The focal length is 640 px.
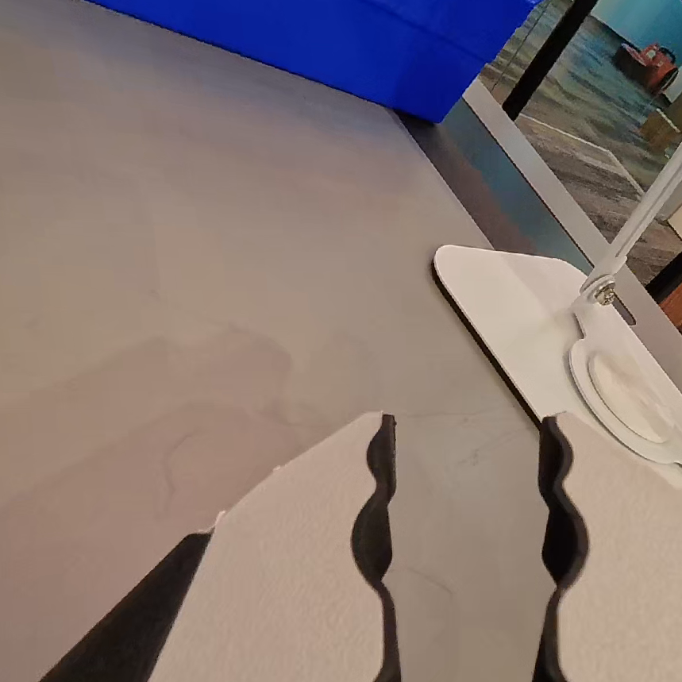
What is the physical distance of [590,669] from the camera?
63 millimetres

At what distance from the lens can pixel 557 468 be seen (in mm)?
104

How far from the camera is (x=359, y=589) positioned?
7.9cm

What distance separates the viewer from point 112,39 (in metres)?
0.326

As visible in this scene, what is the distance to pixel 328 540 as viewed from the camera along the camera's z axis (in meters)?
0.089

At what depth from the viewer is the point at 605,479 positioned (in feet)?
0.315

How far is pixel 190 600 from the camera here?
0.266ft

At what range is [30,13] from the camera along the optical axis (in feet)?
1.005

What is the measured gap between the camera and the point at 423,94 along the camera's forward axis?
17.64 inches
